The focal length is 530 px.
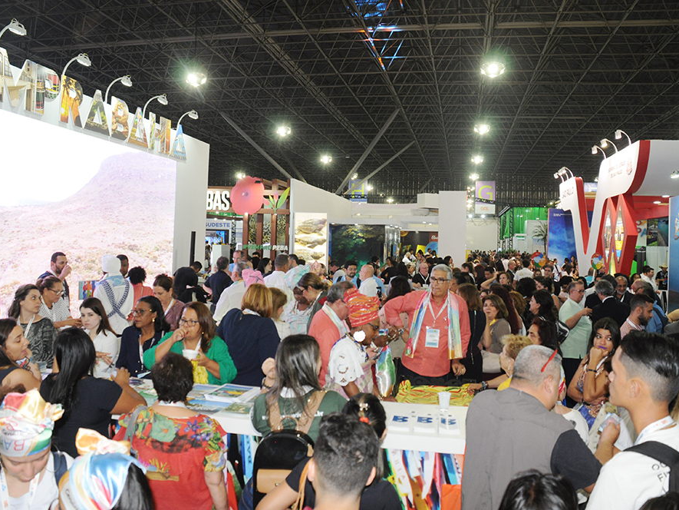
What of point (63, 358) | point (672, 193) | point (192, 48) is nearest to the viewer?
point (63, 358)

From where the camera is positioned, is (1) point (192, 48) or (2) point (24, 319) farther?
(1) point (192, 48)

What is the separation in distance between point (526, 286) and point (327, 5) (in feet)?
26.5

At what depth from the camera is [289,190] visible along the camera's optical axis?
12.6 meters

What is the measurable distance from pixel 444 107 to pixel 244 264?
13104 millimetres

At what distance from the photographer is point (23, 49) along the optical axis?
1286 cm

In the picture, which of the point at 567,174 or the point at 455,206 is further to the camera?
the point at 567,174

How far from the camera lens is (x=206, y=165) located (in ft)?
33.1

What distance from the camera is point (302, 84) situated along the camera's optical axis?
15107 mm

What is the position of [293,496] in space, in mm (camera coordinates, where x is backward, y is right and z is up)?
(-1716, -149, -784)

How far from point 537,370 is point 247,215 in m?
11.9

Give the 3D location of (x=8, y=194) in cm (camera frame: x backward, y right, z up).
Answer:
(-578, -357, 65)

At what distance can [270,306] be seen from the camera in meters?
3.66

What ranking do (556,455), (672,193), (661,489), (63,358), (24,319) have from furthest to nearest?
(672,193), (24,319), (63,358), (556,455), (661,489)

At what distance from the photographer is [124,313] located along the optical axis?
4.91 meters

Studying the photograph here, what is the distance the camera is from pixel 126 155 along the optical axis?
7.65 metres

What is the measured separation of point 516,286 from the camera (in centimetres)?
649

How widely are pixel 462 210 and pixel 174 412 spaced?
12370 mm

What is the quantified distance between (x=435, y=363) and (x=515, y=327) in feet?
3.15

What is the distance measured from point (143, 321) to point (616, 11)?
424 inches

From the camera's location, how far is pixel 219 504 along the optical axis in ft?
6.88

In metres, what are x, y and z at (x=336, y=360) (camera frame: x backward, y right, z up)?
(-2.82, -0.02, -0.57)

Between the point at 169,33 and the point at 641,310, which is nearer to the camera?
the point at 641,310
